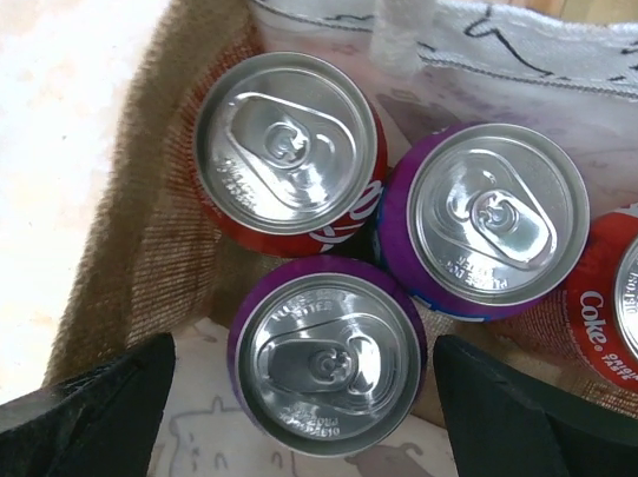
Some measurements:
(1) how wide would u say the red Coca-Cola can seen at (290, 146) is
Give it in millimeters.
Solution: 57 millimeters
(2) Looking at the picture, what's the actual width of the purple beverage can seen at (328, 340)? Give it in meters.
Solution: About 0.058 meters across.
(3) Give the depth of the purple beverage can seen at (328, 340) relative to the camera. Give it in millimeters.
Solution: Its depth is about 134 millimeters.
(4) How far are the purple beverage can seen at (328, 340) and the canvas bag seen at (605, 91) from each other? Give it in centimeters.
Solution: Roughly 10.0 centimeters.
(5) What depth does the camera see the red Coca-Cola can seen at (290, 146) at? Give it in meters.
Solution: Approximately 0.135 meters.
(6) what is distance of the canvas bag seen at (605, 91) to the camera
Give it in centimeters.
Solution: The depth is 12.0 centimeters.
